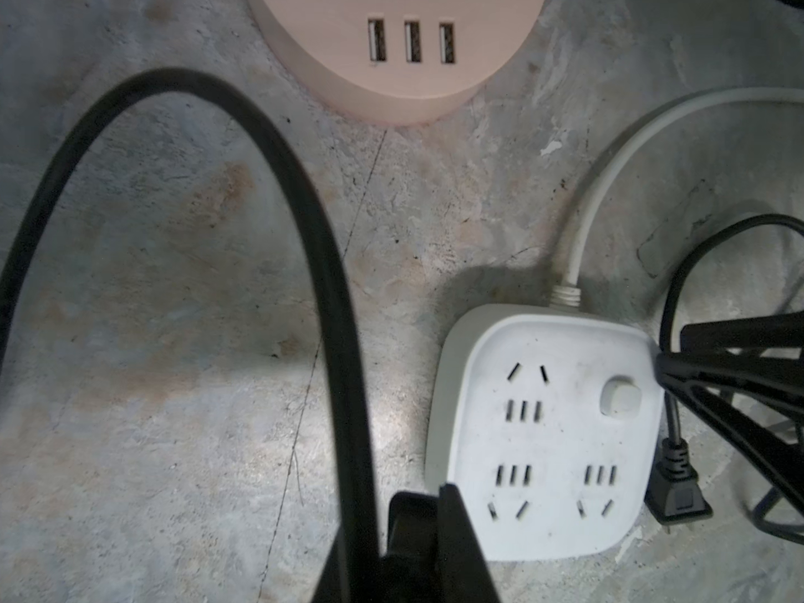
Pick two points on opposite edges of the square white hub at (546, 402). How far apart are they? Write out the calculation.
Real size ~ 9.9 cm
Endpoints: (526, 560), (559, 310)
Apparent size = sqrt((559 - 526)**2 + (560 - 310)**2) = 252 px
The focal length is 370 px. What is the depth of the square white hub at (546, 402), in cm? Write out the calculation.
Distance from the camera = focal length * real size / apparent size = 370 * 9.9 / 252 = 14.5 cm
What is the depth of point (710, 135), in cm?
19.2
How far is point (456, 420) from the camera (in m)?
0.143
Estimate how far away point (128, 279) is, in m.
0.139
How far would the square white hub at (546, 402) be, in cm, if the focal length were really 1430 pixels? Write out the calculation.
Distance from the camera = focal length * real size / apparent size = 1430 * 9.9 / 252 = 56.2 cm
